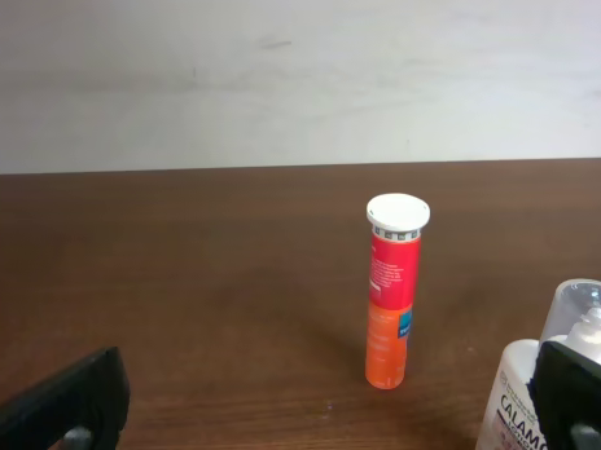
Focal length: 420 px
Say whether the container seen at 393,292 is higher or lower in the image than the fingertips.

higher

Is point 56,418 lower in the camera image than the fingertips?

yes

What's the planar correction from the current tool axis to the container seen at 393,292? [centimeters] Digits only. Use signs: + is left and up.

-3.5, -7.7

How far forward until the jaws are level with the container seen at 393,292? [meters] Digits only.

0.134

